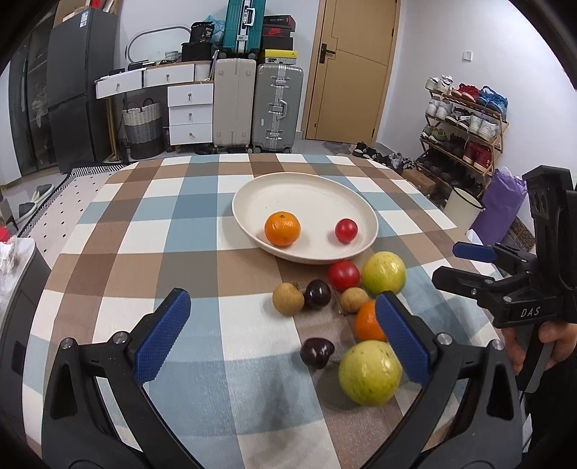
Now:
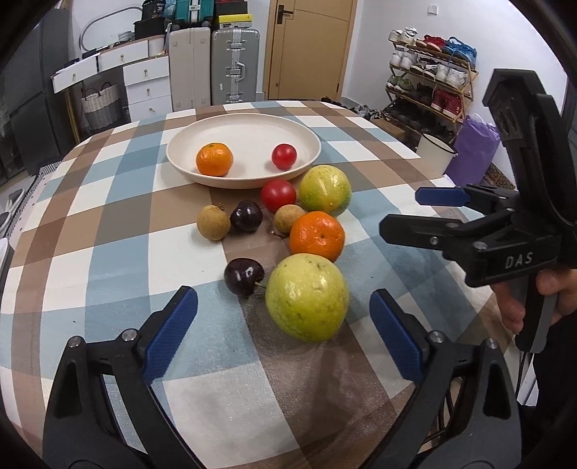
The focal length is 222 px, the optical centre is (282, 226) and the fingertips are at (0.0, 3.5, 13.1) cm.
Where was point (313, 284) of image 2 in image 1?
[383, 369]
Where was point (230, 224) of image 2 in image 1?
[303, 303]
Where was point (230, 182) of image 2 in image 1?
[302, 259]
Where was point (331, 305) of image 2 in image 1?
[393, 383]
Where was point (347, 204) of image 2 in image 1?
[402, 288]
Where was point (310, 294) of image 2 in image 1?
[381, 376]
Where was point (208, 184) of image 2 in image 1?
[276, 254]
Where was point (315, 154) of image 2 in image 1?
[374, 232]
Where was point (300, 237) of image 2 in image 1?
[367, 323]
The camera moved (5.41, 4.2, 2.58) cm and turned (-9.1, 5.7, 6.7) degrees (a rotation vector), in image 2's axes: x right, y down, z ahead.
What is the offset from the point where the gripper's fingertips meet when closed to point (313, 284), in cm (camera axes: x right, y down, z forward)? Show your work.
In image 1: (383, 369)
Lens distortion: too large to triangulate
Depth ≈ 12.4 cm
Right of the camera ≈ 1.8 cm
Down from the camera ≈ 3.4 cm
Offset = (right, down, depth) - fingertips = (1.8, 3.4, 12.4) - (0.0, 3.5, 13.1) = (1.8, -0.1, -0.7) cm
Between the fingers? yes
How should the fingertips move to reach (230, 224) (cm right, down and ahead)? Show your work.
In image 1: (303, 303)
Lens distortion: small
Without the rotation = (303, 303) rotated by (9.1, -5.7, -6.7) degrees = (287, 263)
Disparity in x = 287 - 230 = 57 px
Pixels from centre = 287 - 282 = 5 px
Depth = (focal length · move right - pixels from centre · move ahead) / disparity = (222 · 5.41 - 5 · 2.58) / 57 = (1201.02 - 12.9) / 57 = 1188.12 / 57 = 20.8 cm
Right of the camera = (x - centre x) · depth / focal length = (230 - 282) · 20.8 / 222 = -4.9 cm
Down from the camera = (y - centre y) · depth / focal length = (224 - 226) · 20.8 / 222 = -0.2 cm
Offset = (right, down, depth) - fingertips = (-4.9, -0.2, 20.8) - (0.0, 3.5, 13.1) = (-4.9, -3.7, 7.7) cm
Between the fingers? no
